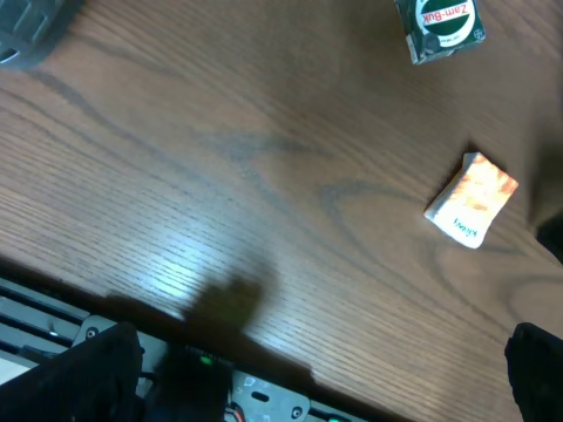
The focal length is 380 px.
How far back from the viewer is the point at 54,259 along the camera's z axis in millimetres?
339

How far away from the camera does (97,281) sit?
34.3cm

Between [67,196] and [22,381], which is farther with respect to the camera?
[67,196]

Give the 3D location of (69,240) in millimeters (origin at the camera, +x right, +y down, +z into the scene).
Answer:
(-177, 25, 339)

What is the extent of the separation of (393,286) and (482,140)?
166 mm

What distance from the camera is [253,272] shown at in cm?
34.9

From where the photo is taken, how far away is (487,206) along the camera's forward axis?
322 mm

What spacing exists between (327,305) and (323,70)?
21.4cm

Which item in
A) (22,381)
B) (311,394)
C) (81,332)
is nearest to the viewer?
(22,381)

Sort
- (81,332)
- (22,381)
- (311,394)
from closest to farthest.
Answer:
(22,381) → (81,332) → (311,394)

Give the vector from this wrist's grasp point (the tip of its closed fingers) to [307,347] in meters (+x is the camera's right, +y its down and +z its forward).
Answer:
(0.017, 0.095, 0.263)

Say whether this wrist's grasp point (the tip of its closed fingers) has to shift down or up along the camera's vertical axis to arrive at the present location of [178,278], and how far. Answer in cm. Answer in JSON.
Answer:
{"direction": "down", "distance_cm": 2.6}

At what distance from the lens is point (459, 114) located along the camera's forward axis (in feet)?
1.139

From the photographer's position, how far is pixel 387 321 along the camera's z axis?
0.360m

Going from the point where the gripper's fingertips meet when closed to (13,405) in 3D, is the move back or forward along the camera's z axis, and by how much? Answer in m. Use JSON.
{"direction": "back", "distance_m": 0.032}

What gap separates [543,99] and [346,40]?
20.5cm

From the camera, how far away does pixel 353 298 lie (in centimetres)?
35.6

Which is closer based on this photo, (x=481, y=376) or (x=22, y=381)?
(x=22, y=381)

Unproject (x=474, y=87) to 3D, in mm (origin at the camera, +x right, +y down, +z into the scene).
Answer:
(184, -118, 346)

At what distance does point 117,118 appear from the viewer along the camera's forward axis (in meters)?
0.333

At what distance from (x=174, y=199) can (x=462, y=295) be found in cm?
28.9

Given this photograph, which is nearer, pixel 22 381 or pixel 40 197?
pixel 22 381

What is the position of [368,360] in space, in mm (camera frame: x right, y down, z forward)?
(85, 145, 362)

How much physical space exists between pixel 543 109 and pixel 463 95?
0.087m

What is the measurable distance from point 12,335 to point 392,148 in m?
0.349

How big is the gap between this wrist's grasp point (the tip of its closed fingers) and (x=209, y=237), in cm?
26.0

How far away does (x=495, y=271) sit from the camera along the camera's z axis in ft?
1.186
